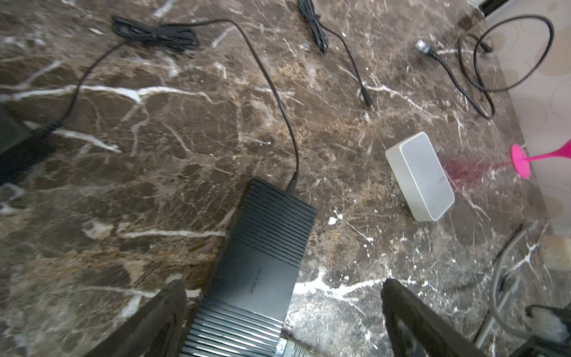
Now determine: the point at <98, 161> or the point at <339, 116>, which is farther from the camera?
The more distant is the point at <339, 116>.
Of the point at <167, 131> and the point at <209, 345>, which is a longer way from the camera?
Farther: the point at <167, 131>
How far does the point at <384, 147> lie from the point of view of this shot? In millimetres, please.
Maybe 279 millimetres.
Please give distance of the point at <98, 161> from the point at <339, 116>. In millimetres, please.
Around 244 millimetres, point to point.
Can you tell how far the point at <146, 155> is from the camera? In millimetres, please.
Around 162 millimetres.
